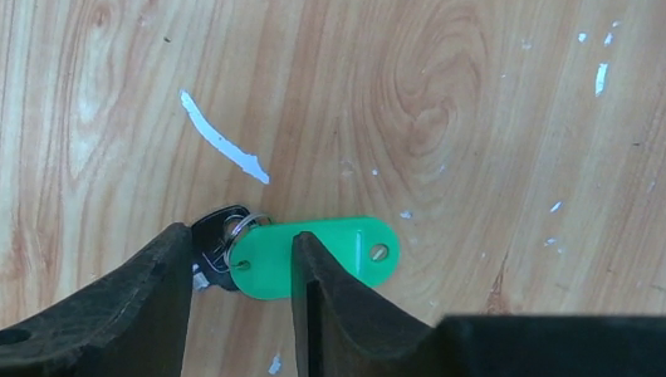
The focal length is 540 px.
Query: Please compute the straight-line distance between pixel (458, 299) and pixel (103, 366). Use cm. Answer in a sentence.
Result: The distance separating pixel (458, 299) and pixel (103, 366) is roughly 13 cm.
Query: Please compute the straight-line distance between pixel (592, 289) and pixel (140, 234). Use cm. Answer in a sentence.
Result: The distance separating pixel (592, 289) and pixel (140, 234) is roughly 14 cm.
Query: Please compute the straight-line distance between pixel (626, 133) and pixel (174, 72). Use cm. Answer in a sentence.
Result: The distance separating pixel (626, 133) and pixel (174, 72) is roughly 13 cm.
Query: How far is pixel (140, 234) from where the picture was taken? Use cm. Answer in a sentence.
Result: The distance between the lens and pixel (140, 234) is 15 cm.
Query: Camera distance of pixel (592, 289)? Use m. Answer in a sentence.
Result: In this image, the depth of pixel (592, 289) is roughly 0.18 m.
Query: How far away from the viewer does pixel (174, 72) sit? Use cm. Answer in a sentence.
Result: Measured from the camera, pixel (174, 72) is 14 cm away.
